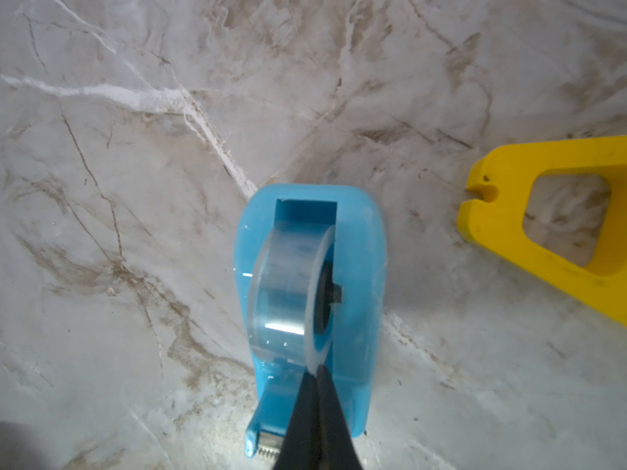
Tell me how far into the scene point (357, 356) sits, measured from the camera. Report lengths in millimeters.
97 mm.
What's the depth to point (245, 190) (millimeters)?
139 mm.
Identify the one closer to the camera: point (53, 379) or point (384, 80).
Point (384, 80).
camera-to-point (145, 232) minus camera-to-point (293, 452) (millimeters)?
93 mm.
